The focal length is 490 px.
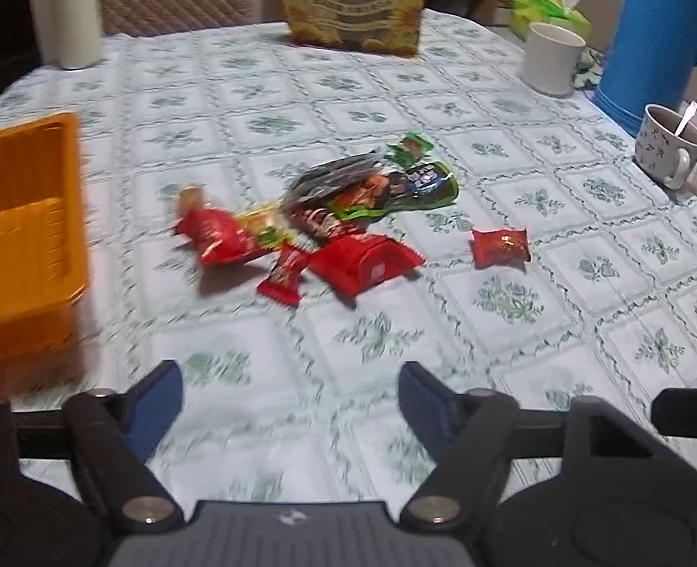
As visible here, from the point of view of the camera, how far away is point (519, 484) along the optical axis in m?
0.24

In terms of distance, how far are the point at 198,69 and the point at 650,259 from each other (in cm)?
55.2

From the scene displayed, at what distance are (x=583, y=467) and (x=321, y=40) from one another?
0.67 meters

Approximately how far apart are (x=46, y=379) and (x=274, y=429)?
14.2cm

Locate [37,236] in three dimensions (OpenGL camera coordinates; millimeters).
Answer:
(-243, 34, -327)

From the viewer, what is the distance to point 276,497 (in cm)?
22.8

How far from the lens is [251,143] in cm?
43.9

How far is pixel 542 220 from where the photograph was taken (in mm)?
403

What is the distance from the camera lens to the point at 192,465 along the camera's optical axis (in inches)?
9.14

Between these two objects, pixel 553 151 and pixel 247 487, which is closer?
pixel 247 487

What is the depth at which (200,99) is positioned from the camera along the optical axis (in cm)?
49.5

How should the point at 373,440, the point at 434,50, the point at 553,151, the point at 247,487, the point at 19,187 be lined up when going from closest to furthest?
the point at 247,487, the point at 373,440, the point at 19,187, the point at 553,151, the point at 434,50

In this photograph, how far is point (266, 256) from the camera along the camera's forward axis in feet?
1.12

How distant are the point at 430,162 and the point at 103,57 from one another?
490mm

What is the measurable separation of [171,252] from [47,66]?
47.1cm

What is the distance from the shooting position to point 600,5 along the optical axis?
3.831 ft

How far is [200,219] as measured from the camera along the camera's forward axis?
31.6 centimetres

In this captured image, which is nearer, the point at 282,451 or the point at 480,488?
the point at 480,488

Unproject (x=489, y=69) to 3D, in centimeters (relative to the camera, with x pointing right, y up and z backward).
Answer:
(21.2, 30.4, -64.0)

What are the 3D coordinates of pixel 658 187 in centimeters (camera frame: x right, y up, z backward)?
(36.2, 10.2, -47.4)

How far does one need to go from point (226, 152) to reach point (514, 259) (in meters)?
0.27

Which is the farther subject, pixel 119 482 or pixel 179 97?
pixel 179 97

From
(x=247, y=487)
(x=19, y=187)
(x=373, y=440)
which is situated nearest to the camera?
(x=247, y=487)
